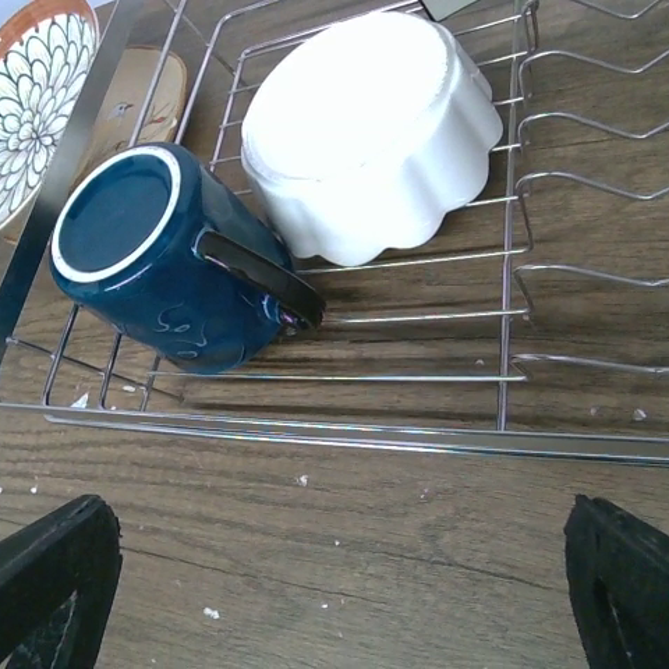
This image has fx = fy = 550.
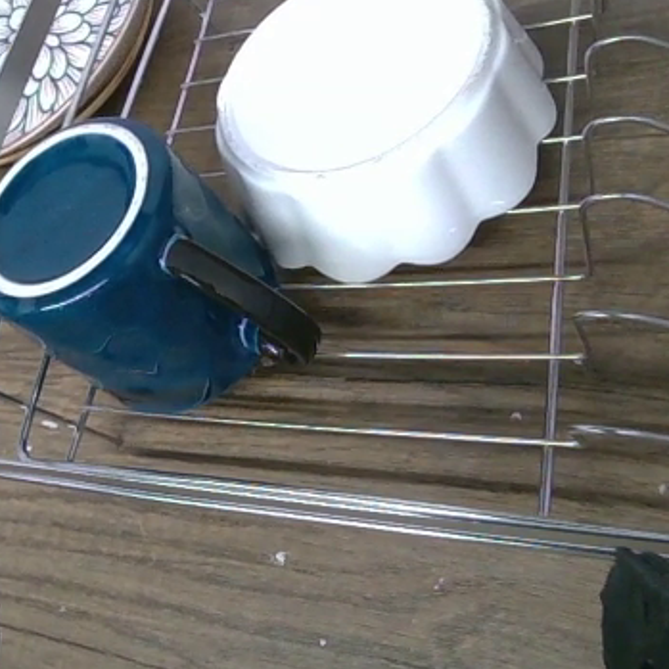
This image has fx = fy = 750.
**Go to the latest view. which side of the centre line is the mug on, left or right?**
left

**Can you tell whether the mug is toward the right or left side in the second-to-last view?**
left

